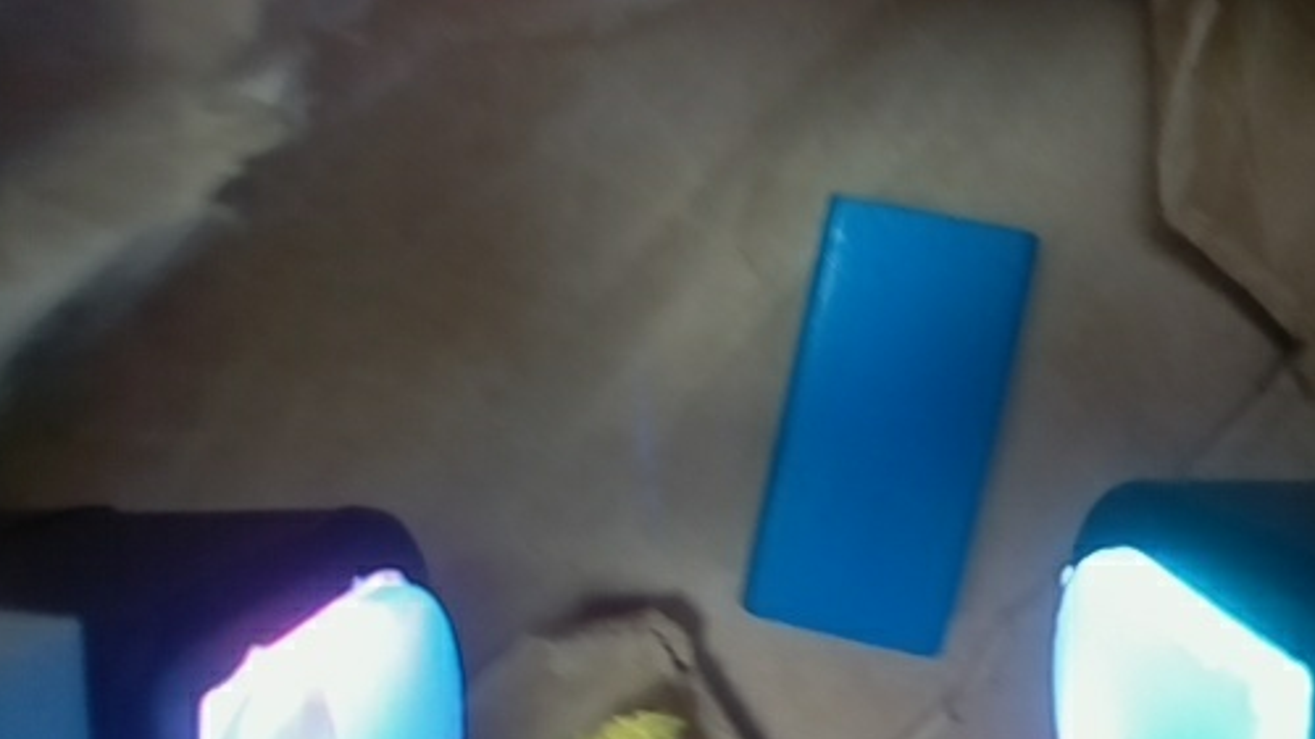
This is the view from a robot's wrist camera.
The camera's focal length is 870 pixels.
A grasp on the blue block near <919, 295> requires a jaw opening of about 2.9 cm.
